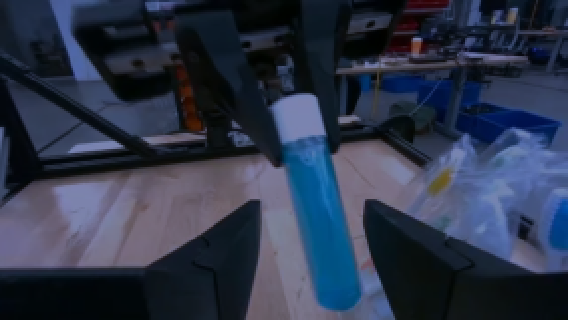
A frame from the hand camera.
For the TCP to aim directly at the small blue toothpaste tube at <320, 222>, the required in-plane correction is 3 millimeters right and 7 millimeters down.
